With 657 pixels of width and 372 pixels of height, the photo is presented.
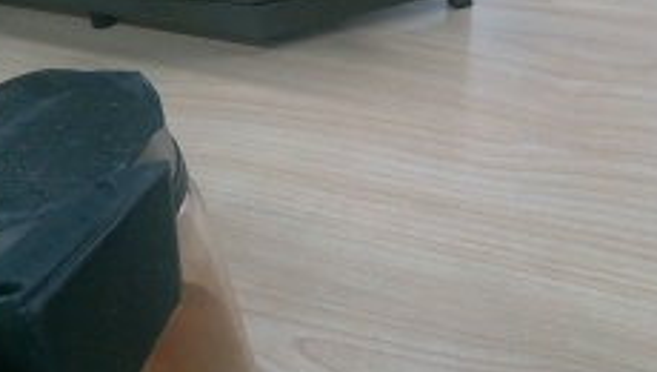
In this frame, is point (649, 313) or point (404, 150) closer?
point (649, 313)

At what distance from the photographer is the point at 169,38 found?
42.4cm

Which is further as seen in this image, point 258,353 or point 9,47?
point 9,47

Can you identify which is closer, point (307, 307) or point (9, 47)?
point (307, 307)

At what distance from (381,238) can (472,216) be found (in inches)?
1.66

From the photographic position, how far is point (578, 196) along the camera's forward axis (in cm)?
27.5

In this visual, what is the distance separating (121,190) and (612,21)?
384 millimetres

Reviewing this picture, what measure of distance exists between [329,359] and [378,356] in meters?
0.017

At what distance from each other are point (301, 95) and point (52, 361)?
11.80 inches

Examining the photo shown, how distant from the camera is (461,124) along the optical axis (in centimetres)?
32.3

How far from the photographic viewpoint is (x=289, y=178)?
0.305 meters

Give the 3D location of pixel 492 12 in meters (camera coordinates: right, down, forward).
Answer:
(0.113, -0.118, 0.411)

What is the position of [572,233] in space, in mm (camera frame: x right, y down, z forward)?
(104, 20, 259)

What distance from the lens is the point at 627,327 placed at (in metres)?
0.222

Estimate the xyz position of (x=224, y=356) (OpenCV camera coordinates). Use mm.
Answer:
(-30, 49, 186)

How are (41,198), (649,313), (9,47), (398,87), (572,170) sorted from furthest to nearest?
(9,47) > (398,87) > (572,170) > (649,313) > (41,198)

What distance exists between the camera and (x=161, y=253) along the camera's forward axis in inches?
3.71

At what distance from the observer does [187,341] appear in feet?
0.556

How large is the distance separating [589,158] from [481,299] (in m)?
0.103

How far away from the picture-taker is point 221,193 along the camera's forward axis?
0.302 m

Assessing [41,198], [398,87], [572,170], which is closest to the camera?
[41,198]

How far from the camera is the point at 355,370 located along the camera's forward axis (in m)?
0.223

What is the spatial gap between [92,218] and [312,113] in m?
0.269
